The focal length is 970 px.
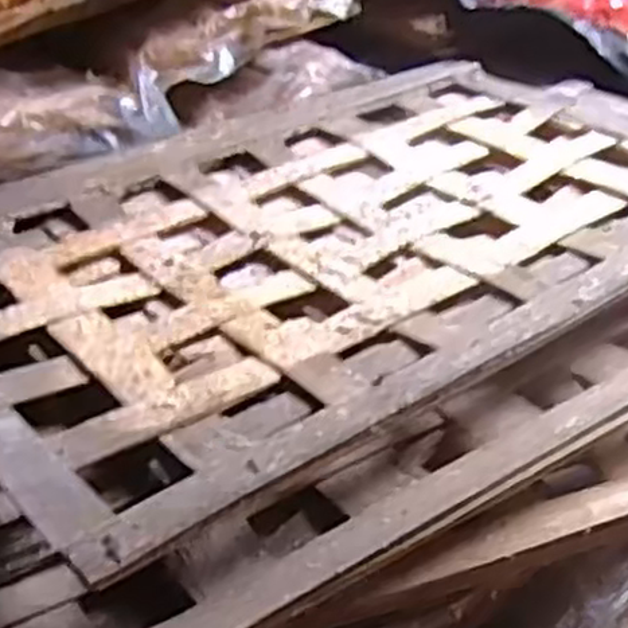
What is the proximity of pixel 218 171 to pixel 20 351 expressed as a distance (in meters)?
0.229

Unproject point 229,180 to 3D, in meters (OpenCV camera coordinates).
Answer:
(-0.057, -0.091, 0.682)

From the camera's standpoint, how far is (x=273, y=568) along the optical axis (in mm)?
421

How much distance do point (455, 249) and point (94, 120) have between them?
32.4 centimetres

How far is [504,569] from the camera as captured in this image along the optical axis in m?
0.460

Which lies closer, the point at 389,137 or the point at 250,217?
the point at 250,217

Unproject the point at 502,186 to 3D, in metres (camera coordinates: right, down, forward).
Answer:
(0.132, -0.089, 0.670)

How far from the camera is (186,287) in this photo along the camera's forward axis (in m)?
0.572

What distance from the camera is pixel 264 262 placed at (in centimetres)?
59.9

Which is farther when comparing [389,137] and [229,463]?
[389,137]

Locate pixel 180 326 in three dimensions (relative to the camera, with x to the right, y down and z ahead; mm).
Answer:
(-71, 7, 533)

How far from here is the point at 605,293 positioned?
528 mm

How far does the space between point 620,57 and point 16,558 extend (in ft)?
2.210

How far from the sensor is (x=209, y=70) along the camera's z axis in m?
0.826

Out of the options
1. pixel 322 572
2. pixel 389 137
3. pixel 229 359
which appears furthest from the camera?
pixel 389 137

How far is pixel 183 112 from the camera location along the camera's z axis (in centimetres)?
85.3

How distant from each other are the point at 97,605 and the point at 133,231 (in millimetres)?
274

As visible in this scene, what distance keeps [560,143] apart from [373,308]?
275 mm

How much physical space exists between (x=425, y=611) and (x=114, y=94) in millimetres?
497

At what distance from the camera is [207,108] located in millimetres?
870

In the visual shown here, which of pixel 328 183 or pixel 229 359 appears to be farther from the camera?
pixel 328 183

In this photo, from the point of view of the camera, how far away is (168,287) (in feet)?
1.888

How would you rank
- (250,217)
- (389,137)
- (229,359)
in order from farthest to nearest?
(389,137), (250,217), (229,359)
